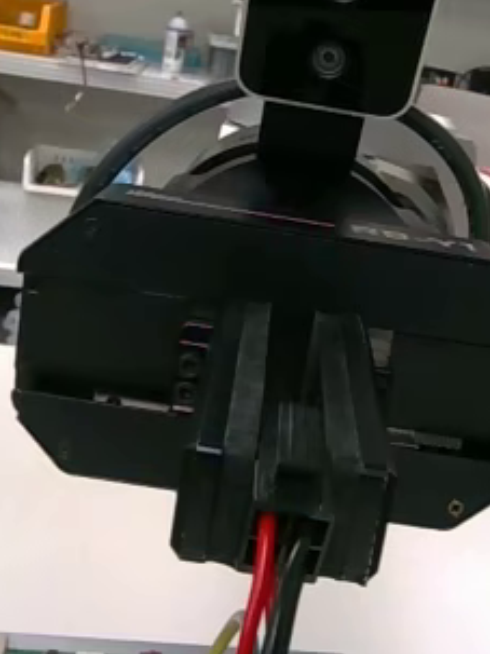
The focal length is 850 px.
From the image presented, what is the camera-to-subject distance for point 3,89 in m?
2.843

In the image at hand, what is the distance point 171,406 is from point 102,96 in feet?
9.389

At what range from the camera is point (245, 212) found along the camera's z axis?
186 mm

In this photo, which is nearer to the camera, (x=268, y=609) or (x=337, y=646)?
(x=268, y=609)

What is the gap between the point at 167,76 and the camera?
2.644 meters

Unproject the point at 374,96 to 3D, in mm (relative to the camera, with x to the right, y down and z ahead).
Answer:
(30, -53, 190)

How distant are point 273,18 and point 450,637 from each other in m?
0.600

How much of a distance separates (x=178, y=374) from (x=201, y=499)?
0.068 metres

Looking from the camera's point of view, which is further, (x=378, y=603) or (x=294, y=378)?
(x=378, y=603)

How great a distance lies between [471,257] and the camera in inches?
6.96

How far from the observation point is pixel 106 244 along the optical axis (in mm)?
181

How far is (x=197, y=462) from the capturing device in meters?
0.126

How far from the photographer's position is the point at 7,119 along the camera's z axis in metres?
2.888

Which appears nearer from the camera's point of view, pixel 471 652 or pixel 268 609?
pixel 268 609

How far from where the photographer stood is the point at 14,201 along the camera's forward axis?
276.7 cm

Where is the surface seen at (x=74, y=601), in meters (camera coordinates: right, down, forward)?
(-0.124, 0.200, 0.648)

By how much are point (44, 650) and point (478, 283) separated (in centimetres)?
30.6
